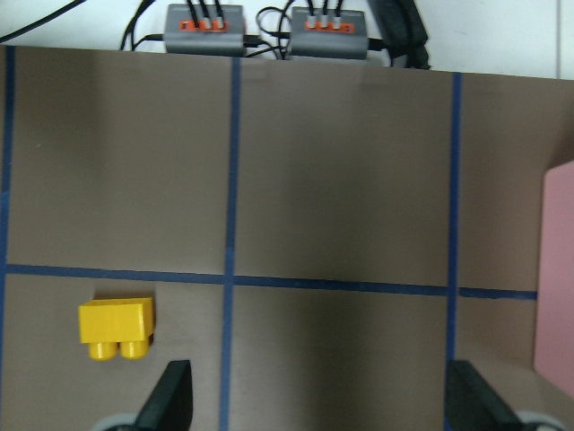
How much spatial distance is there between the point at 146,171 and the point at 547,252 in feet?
1.418

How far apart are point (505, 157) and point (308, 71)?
236mm

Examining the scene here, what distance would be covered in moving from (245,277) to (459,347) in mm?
244

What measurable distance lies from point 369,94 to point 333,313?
24.0 cm

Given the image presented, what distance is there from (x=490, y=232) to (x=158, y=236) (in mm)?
359

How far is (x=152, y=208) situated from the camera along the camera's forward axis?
0.444 meters

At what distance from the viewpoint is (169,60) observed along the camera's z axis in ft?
1.472

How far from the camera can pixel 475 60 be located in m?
0.534

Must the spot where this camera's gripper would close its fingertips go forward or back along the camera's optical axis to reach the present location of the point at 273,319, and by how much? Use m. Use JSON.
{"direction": "forward", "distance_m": 0.285}

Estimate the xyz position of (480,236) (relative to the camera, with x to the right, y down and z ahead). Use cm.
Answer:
(20.8, 2.1, 45.3)

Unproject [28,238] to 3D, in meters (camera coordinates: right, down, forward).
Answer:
(-0.276, 0.022, 0.440)

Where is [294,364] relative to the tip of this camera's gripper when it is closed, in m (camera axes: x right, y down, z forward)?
(-0.007, 0.099, 0.284)

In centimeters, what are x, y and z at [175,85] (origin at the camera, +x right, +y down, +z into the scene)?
(-12.3, -14.2, 44.8)

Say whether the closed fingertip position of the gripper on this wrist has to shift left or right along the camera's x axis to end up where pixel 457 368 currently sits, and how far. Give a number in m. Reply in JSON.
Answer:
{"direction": "right", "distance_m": 0.043}

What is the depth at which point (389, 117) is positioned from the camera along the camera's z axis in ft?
1.487

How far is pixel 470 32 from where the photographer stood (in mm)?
535

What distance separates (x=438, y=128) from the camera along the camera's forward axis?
45.4 cm

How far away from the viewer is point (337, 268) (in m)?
0.448

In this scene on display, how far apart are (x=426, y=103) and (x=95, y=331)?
41.7 centimetres

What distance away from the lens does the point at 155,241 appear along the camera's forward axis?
0.444 m

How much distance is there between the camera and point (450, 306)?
0.450 m

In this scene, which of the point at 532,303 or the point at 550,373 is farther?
the point at 532,303

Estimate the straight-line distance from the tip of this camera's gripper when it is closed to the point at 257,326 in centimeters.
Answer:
29.4
